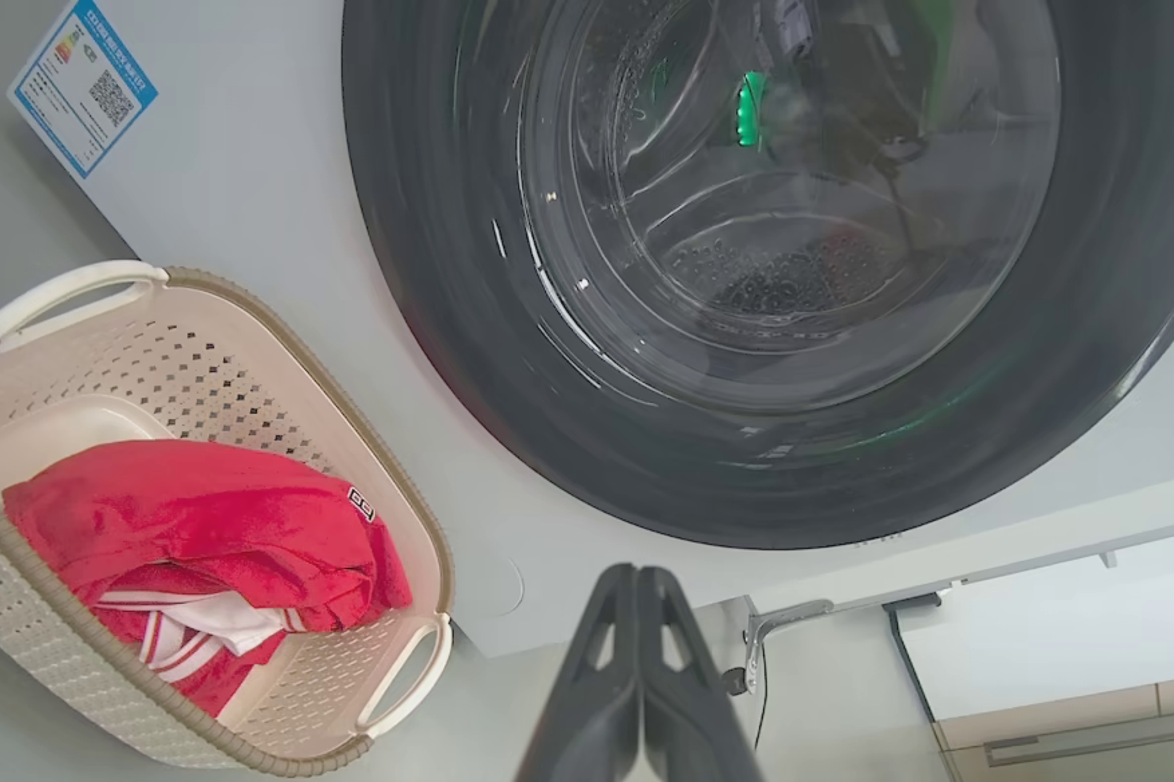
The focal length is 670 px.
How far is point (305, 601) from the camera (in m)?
0.404
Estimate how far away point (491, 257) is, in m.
0.393
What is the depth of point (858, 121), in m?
0.378
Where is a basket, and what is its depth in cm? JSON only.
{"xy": [172, 359], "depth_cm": 42.0}
